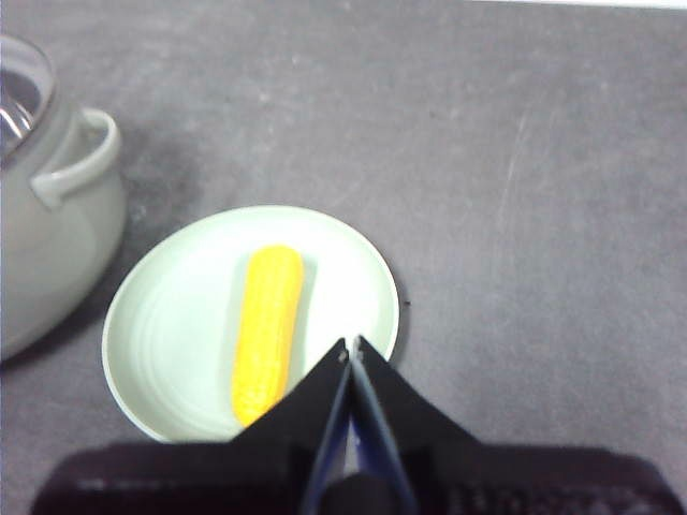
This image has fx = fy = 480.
Query: In this picture, how far from the camera is the point at <453, 428>? Tell me briefly.
Result: Depth: 0.085 m.
Query: From the camera's point of view, is the point at <344, 241> or the point at <534, 427> farther away? Answer in a sentence.
Result: The more distant is the point at <344, 241>.
Query: How long would a straight line from the point at <344, 241> to the point at <318, 200> be? Answer in a sentence.
Result: That's roughly 0.074 m.
Query: Are the camera and the point at <502, 307> more than 0.67 m apart?
Result: No
Query: Tell me the distance from the viewpoint to the point at <84, 156>. Answer in a sentence.
Result: It's about 0.321 m away.
Query: How far does the camera sit from the point at <318, 200>? Tell me briefly.
Result: Approximately 0.442 m.
Query: Say the depth of the point at <324, 39>. Tell me briefly.
Result: 0.625 m.
Query: The point at <502, 307> and the point at <453, 428>: distance? Tell me briefly.
Result: Around 0.296 m, point to point.
